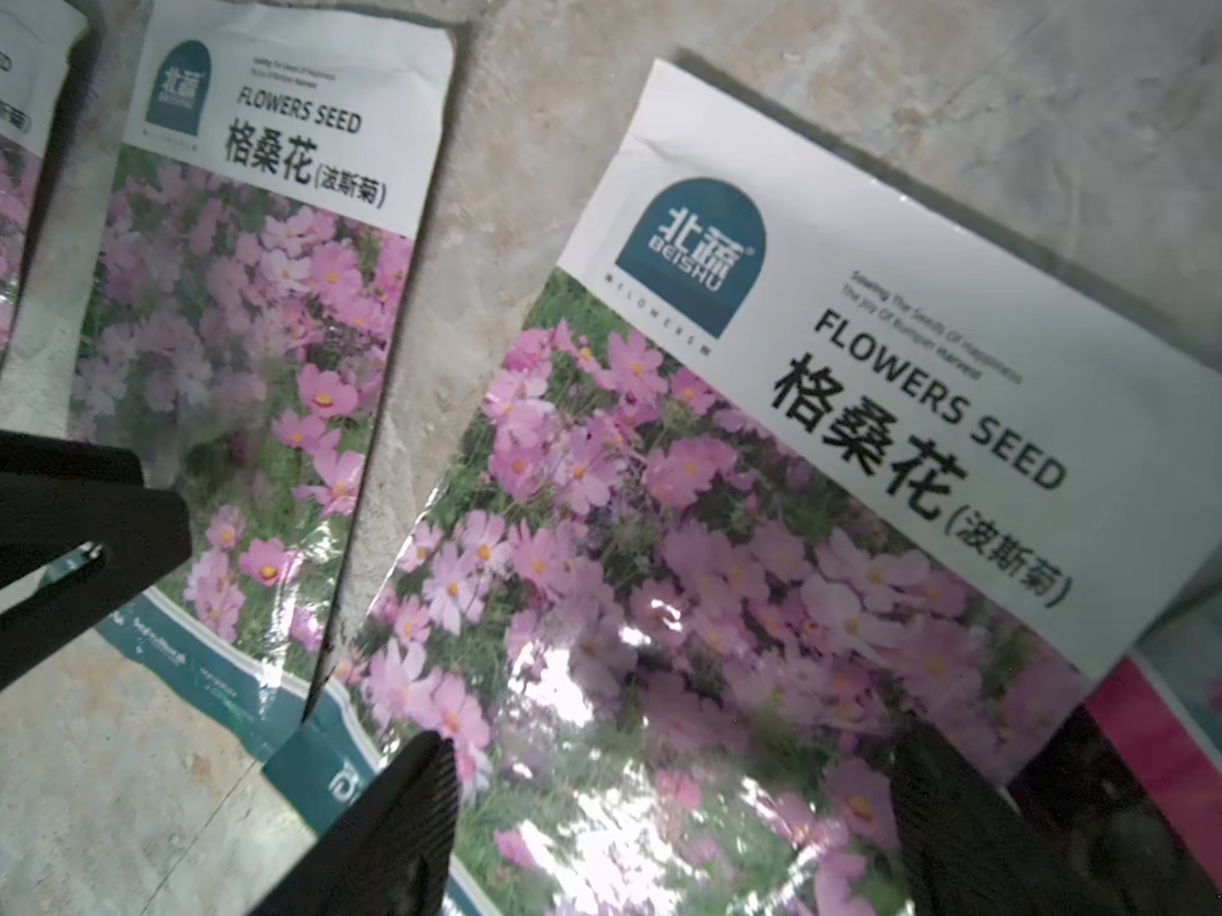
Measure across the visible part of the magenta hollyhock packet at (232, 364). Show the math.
Physical span ≈ 16.9 cm
Edges: (166, 679), (308, 9)
Apparent span = √((308 - 166)² + (679 - 9)²) = 685 px
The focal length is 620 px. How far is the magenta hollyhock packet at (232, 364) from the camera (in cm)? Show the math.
Depth = focal length · physical span / apparent span = 620 · 16.9 / 685 = 15.3 cm
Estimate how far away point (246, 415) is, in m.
0.156
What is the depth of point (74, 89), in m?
0.187
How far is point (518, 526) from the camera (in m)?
0.126
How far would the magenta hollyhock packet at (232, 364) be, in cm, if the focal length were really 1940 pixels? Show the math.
Depth = focal length · physical span / apparent span = 1940 · 16.9 / 685 = 47.9 cm
